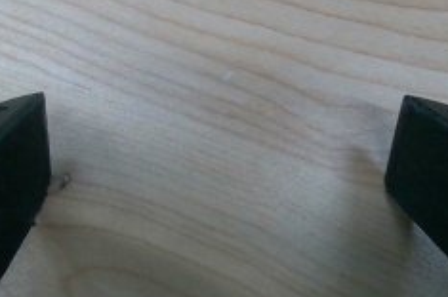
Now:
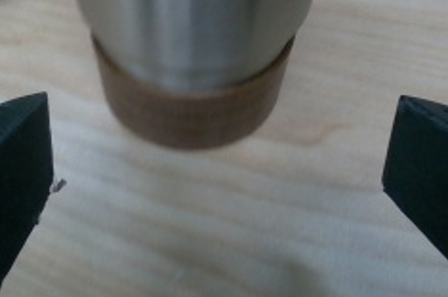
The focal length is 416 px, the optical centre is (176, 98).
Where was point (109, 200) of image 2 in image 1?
[151, 9]
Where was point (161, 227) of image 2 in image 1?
[207, 34]
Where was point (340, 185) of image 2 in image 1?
[400, 4]
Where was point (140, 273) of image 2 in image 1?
[185, 74]
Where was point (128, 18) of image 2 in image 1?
out of view
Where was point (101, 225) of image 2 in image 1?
[144, 31]
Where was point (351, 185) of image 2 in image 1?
[412, 4]
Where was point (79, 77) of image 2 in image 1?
out of view
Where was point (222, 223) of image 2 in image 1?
[272, 33]
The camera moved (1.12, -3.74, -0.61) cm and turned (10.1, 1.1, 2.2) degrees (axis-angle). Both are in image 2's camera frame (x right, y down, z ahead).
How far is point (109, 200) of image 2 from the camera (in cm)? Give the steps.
Same point in image 1: (151, 9)
Lens distortion: small
Corrected for the turn = (151, 9) rotated by (-10.1, -1.1, -2.2) degrees = (142, 85)
Parallax in y = 85 − 200 = -115 px
Pixels from centre = 85 − 98 = -13 px
Depth = (focal length × move down − pixels from centre × move ahead) ÷ parallax = (416 × (-3.74) − (-13) × (-0.61)) ÷ (-115) = (-1555.84 − 7.93) ÷ (-115) = -1563.77 ÷ (-115) = 13.6 cm
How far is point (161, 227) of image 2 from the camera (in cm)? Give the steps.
Same point in image 1: (207, 34)
Lens distortion: small
Corrected for the turn = (207, 34) rotated by (-10.1, -1.1, -2.2) degrees = (198, 107)
Parallax in y = 107 − 227 = -120 px
Pixels from centre = 107 − 98 = 9 px
Depth = (focal length × move down − pixels from centre × move ahead) ÷ parallax = (416 × (-3.74) − 9 × (-0.61)) ÷ (-120) = (-1555.84 − (-5.49)) ÷ (-120) = -1550.35 ÷ (-120) = 12.9 cm
